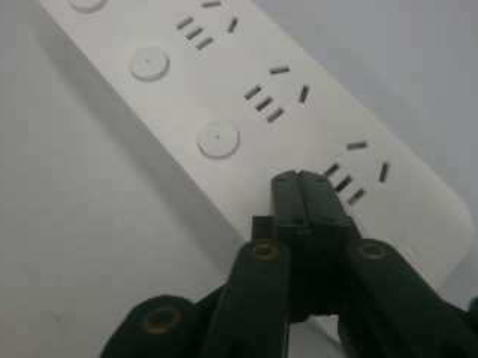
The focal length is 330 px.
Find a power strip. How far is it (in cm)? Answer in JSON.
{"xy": [251, 115], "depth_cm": 12.1}
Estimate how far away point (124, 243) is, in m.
0.136
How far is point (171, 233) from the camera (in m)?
0.138
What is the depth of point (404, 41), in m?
0.171
